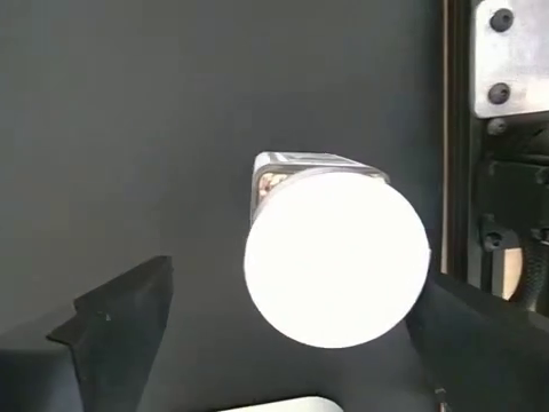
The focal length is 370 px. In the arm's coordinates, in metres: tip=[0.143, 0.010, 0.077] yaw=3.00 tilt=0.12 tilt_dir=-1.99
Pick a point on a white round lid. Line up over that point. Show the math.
White round lid: at (335, 258)
Going straight down, the gripper lands at: (288, 271)
Error right in the image ≈ 0.007 m
Error up in the image ≈ 0.013 m
Image right, in the arm's axes = (cos(yaw), sin(yaw)) = (cos(3.00), sin(3.00)) = (-0.990, 0.141)
Image up, in the arm's axes = (-sin(yaw), cos(yaw)) = (-0.141, -0.990)
Move = error right × image right + error up × image up = 0.007 × (-0.990, 0.141) + 0.013 × (-0.141, -0.990) = (-0.009, -0.012) m
Target = tip + move = (0.143, 0.010) + (-0.009, -0.012) = (0.134, -0.002) m
Length of the move = √((-0.009)² + (-0.012)²) = 0.015 m
Lined up already (within 0.02 m)? 0.015 < 0.02, so yes
